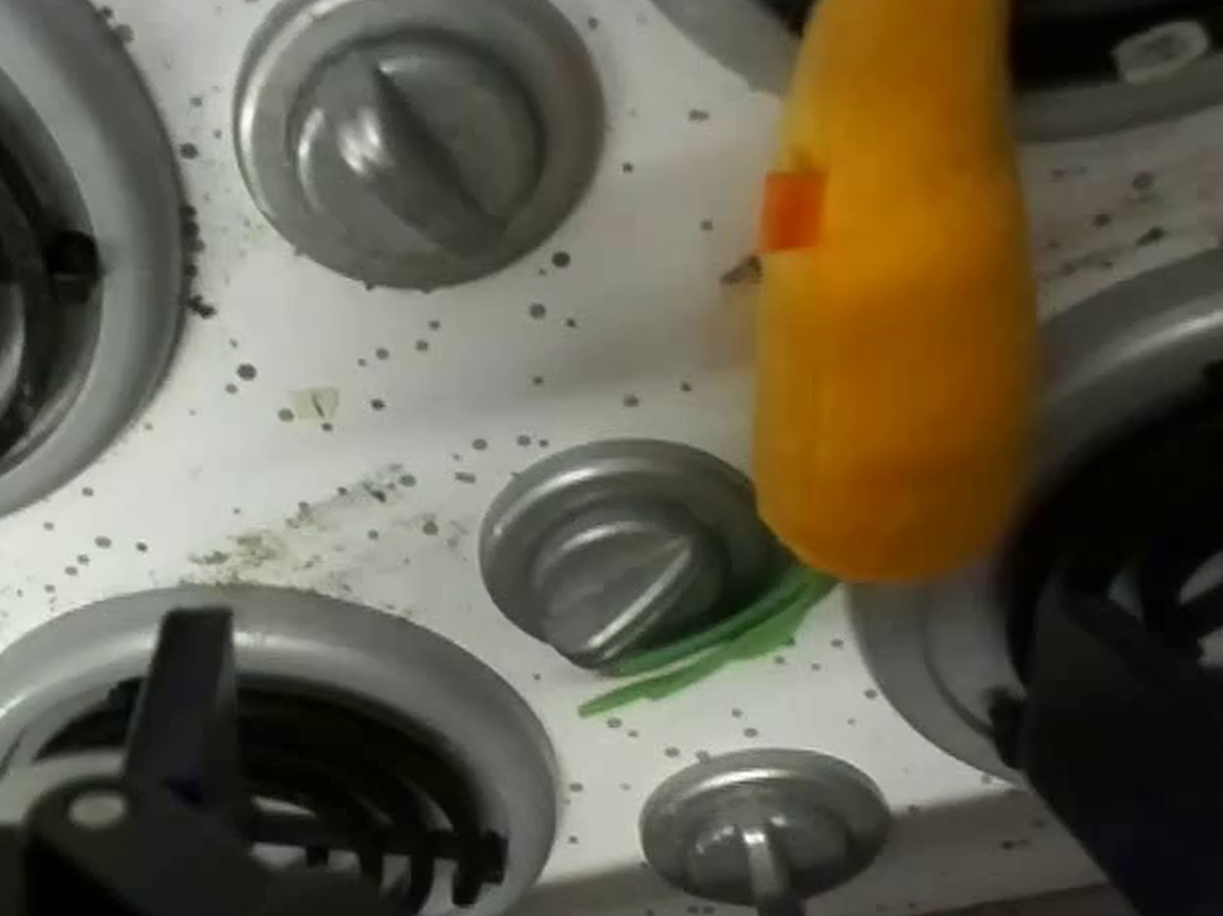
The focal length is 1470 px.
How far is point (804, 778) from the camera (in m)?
0.31
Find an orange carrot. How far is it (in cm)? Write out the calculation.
Position in the image: (903, 247)
Opposite edges: (760, 220), (1027, 226)
Span in the image = √((1027 - 760)² + (226 - 220)²) = 267 px
Real span ≈ 3.3 cm
Depth = focal length · real span / span in the image = 1470 · 3.3 / 267 = 18.2 cm
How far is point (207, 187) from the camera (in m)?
0.23
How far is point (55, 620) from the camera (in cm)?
29.6
